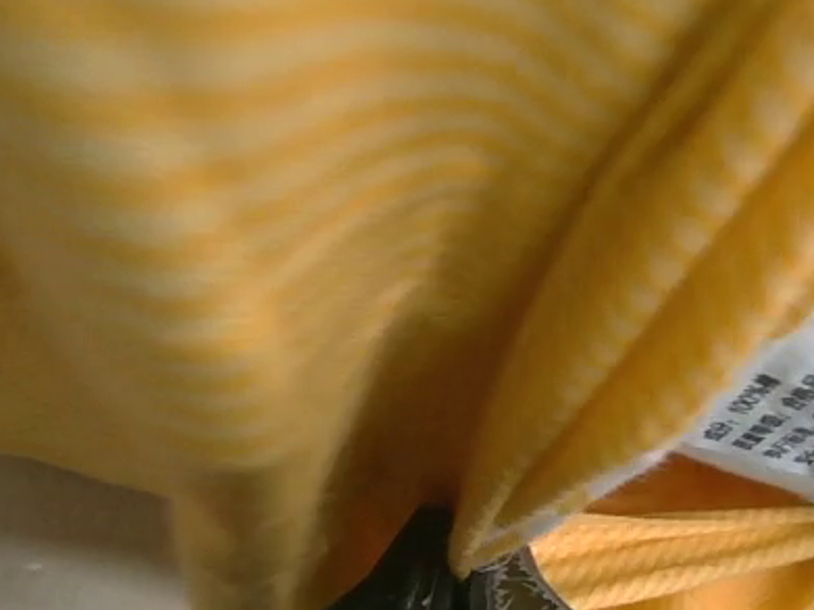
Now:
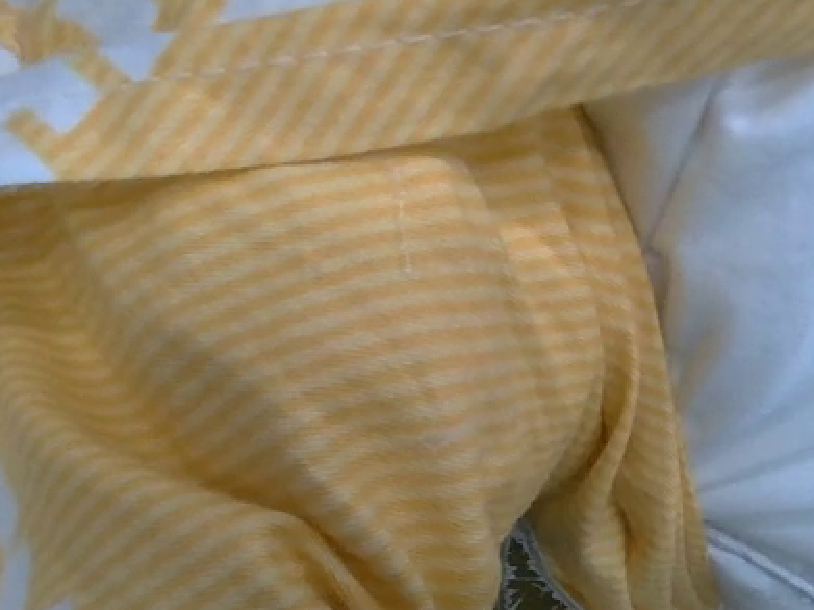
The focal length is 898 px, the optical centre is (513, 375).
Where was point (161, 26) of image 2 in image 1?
out of view
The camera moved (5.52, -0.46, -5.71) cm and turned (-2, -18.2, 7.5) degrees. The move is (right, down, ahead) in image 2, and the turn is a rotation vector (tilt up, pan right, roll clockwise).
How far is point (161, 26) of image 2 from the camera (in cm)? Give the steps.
In image 1: out of view, so can't triangulate
Depth by eye ≈ 8.7 cm
